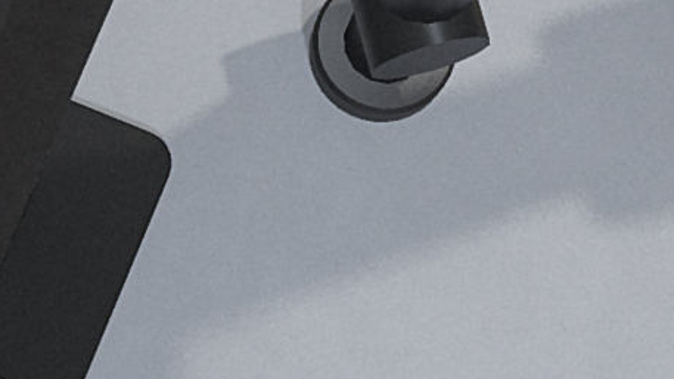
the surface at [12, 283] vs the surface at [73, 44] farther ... The surface at [12, 283]
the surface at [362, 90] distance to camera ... 125 cm
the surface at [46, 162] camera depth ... 124 cm
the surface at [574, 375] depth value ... 127 cm
